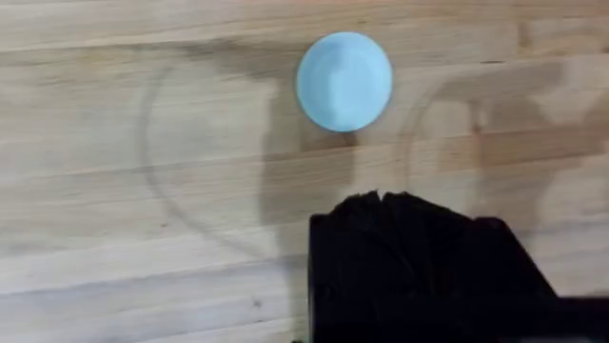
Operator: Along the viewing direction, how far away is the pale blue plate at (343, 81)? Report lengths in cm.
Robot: Around 41.7 centimetres
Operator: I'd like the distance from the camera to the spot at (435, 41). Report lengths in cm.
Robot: Around 42.4 centimetres
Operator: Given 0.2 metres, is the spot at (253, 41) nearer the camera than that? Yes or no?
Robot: No
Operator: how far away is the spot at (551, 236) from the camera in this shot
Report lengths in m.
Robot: Around 0.506 metres
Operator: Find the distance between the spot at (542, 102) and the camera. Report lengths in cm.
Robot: Around 45.7 centimetres
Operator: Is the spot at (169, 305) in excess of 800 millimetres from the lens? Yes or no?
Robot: No
